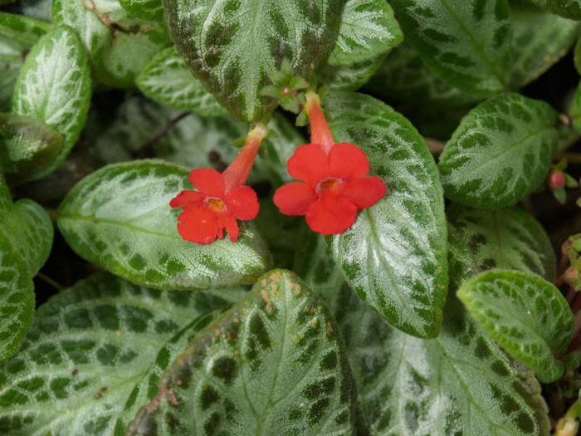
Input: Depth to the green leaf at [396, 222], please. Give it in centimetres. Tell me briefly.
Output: 23.2 centimeters.
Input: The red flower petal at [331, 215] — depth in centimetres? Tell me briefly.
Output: Estimated at 22.6 centimeters.
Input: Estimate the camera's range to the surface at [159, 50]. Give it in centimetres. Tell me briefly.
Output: 27.8 centimeters from the camera.
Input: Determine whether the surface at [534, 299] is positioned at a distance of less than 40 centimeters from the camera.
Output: yep
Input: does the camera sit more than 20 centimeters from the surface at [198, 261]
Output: yep
